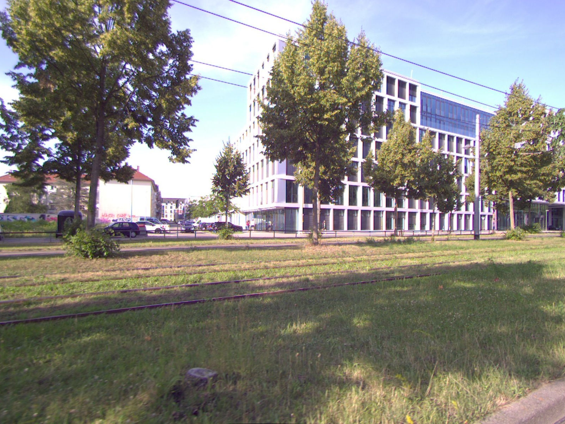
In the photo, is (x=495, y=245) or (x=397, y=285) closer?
(x=397, y=285)

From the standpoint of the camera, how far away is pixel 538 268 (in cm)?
1004

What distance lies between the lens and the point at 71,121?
13082 millimetres

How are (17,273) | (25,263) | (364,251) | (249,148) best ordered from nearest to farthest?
1. (17,273)
2. (25,263)
3. (364,251)
4. (249,148)

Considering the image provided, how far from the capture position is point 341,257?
12.5 meters

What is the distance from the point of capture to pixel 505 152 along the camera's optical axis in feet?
87.5

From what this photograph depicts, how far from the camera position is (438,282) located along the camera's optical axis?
751cm

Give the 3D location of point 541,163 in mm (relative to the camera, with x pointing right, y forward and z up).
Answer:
(20424, 28583, 3658)

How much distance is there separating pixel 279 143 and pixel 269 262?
7.44m

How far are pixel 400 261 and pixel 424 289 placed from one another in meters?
4.92

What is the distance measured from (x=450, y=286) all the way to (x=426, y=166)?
60.8ft

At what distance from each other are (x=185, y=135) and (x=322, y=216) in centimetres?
3643

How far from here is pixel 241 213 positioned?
219 ft

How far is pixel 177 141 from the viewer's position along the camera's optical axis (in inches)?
517

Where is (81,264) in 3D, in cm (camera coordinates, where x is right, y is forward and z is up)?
(-591, 993, -147)

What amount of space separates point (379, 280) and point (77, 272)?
7300mm

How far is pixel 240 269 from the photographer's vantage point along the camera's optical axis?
9.44 metres

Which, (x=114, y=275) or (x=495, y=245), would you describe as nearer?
(x=114, y=275)

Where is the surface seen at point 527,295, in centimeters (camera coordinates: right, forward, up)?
(427, 629, -140)

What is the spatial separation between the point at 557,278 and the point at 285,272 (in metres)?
6.34

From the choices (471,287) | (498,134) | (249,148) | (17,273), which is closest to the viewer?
(471,287)

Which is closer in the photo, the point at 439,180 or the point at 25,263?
the point at 25,263

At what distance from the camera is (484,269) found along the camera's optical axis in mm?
9635
